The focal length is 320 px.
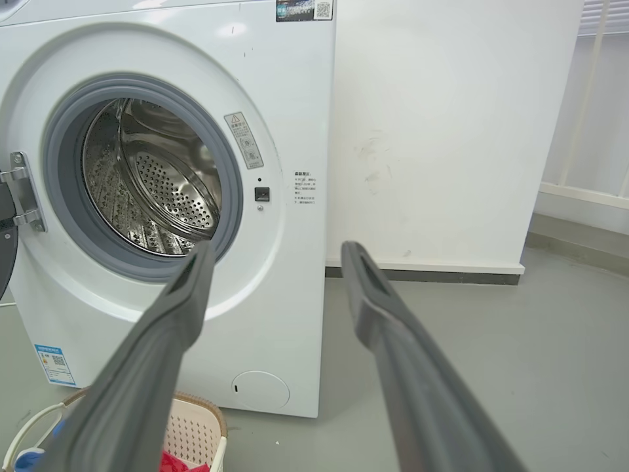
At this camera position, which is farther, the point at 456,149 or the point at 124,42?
the point at 456,149

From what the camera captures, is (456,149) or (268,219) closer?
(268,219)

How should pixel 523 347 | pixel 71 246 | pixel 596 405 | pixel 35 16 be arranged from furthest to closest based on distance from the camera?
1. pixel 523 347
2. pixel 596 405
3. pixel 71 246
4. pixel 35 16

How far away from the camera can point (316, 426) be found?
2.178ft

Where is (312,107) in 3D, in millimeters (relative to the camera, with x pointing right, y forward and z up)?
(-3, 411, 163)

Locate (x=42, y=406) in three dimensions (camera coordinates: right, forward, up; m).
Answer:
(-0.602, 0.636, -0.381)

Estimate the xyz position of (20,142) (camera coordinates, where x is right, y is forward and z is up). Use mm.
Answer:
(-476, 460, 152)

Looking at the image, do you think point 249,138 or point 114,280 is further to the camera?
point 114,280

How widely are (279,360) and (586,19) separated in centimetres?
153.4

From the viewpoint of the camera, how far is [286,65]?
393mm

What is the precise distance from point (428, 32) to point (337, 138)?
354 mm

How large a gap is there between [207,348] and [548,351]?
85.8 cm

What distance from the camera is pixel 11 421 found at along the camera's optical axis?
0.597m

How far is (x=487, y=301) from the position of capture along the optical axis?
1090 mm

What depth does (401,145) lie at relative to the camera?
1008mm

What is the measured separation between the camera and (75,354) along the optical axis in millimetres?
611

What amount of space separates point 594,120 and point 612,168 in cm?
21.4

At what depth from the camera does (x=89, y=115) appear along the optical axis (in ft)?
1.557

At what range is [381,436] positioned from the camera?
0.649m

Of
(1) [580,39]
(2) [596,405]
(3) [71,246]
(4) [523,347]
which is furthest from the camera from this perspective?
(1) [580,39]

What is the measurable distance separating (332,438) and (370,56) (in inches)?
37.02

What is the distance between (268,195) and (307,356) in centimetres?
29.9

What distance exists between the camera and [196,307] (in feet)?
0.282
